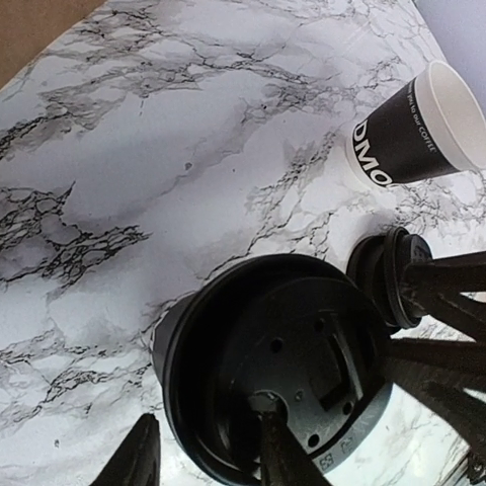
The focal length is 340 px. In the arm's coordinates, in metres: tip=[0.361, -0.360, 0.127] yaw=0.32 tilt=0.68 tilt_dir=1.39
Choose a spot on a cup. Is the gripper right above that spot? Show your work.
Cup: pixel (428, 132)
Going straight down, the gripper lands at: (209, 427)
Gap right in the image ≈ 0.171 m
Gap up in the image ≈ 0.144 m
Image right, in the arm's axes = (cos(yaw), sin(yaw)) = (cos(0.32), sin(0.32)) = (0.949, 0.315)
Image up, in the arm's axes = (-sin(yaw), cos(yaw)) = (-0.315, 0.949)
Move = gap right × image right + gap up × image up = 0.171 × (0.949, 0.315) + 0.144 × (-0.315, 0.949) = (0.117, 0.191) m
Target = tip + move = (0.361, -0.360) + (0.117, 0.191) = (0.478, -0.169) m
Length of the move = √(0.117² + 0.191²) = 0.224 m
Lined up (within 0.02 m)? 0.224 ≥ 0.02, so no
